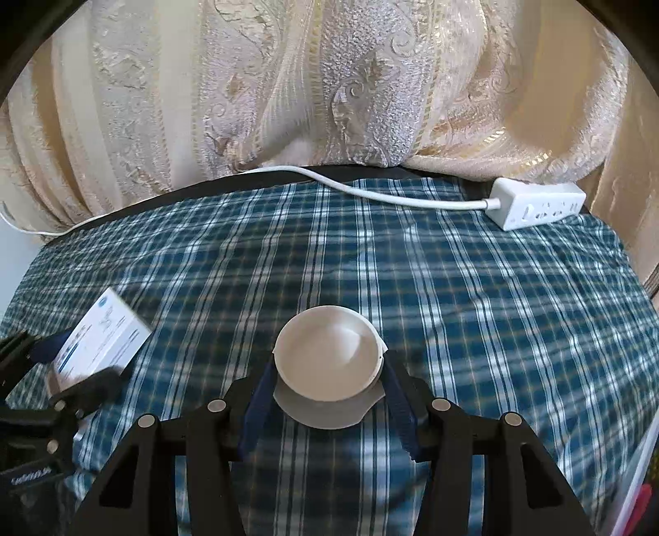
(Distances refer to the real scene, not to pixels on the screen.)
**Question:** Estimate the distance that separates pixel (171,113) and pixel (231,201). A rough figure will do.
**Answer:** Around 15 cm, point to point.

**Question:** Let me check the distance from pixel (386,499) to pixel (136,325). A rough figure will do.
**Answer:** Around 17 cm.

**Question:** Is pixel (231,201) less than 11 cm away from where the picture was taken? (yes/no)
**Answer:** no

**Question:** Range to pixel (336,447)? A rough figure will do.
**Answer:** 10 cm, roughly.

